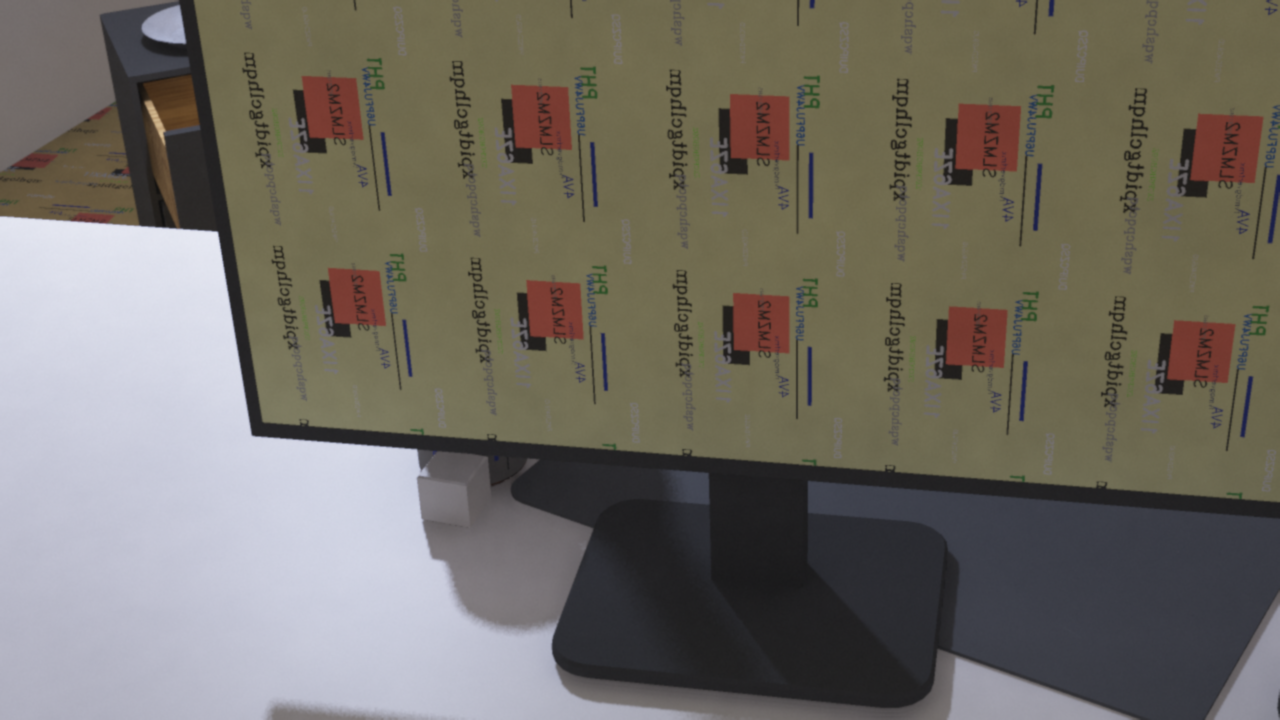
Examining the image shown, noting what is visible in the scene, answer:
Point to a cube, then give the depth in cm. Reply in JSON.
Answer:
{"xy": [454, 488], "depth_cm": 122.4}

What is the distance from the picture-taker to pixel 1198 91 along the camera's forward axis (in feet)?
3.076

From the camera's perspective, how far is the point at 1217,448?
1035 millimetres

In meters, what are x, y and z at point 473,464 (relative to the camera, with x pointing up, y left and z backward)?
(-0.067, 0.107, -1.239)

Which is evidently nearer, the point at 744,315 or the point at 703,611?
the point at 744,315

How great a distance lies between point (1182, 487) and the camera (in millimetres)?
1051

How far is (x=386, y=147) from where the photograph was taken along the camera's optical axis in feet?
3.422

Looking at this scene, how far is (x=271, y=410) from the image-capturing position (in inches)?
45.24

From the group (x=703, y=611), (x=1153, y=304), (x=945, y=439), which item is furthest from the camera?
(x=703, y=611)

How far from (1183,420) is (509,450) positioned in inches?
14.96

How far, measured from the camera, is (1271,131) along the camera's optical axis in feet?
3.085

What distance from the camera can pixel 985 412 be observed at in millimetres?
1052

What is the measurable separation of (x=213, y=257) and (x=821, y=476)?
681 millimetres

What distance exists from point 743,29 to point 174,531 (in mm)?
528

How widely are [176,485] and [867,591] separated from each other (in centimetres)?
47.2

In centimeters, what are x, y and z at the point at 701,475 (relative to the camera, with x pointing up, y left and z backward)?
(-7.6, -4.1, -127.5)

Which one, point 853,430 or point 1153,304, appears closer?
point 1153,304

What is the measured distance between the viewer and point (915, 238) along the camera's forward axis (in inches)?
39.67
